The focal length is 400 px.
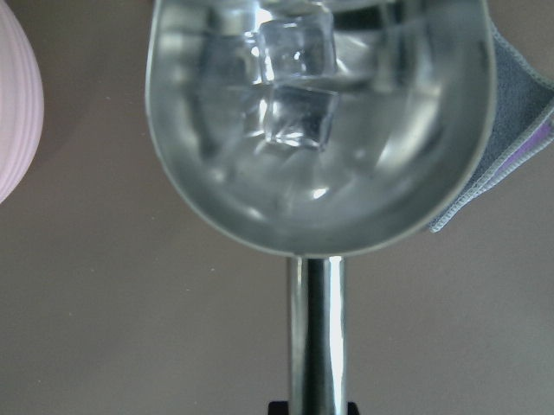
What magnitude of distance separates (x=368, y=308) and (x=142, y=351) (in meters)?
0.176

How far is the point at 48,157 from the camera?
0.295m

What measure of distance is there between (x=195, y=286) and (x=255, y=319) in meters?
0.052

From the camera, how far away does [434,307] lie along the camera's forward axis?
29.5 cm

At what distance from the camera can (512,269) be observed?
289mm

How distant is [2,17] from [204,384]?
0.908 ft

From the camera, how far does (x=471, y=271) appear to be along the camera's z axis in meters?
0.291

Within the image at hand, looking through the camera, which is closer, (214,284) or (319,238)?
(319,238)

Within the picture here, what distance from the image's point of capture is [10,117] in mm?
222

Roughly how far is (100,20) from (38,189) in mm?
132

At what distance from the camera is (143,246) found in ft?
0.983

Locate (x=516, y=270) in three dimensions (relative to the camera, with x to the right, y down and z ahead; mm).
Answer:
(172, 46, 289)

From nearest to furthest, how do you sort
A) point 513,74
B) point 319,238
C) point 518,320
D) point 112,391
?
point 319,238 < point 513,74 < point 518,320 < point 112,391

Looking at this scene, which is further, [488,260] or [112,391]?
[112,391]

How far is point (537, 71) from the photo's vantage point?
10.71 inches

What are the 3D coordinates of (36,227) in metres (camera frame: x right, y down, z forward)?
(-0.182, 0.016, 0.302)

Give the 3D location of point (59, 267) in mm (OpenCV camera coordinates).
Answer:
(-167, 47, 305)

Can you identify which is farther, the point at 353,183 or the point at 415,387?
the point at 415,387

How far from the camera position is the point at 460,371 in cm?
30.0

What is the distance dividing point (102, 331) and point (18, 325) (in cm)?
6.7

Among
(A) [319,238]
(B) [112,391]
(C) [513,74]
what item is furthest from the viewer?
(B) [112,391]

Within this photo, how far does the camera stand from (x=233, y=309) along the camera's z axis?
302mm

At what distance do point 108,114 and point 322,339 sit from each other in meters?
0.245
